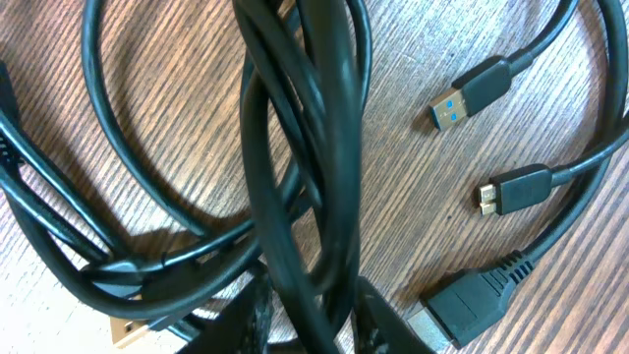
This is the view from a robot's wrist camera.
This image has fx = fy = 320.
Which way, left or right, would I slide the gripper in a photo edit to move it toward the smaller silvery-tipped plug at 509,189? Right.
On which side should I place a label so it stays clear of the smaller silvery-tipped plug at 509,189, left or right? Left.
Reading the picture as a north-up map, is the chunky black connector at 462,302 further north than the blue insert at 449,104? No.
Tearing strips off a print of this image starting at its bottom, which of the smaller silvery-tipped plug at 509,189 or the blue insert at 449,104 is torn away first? The smaller silvery-tipped plug.
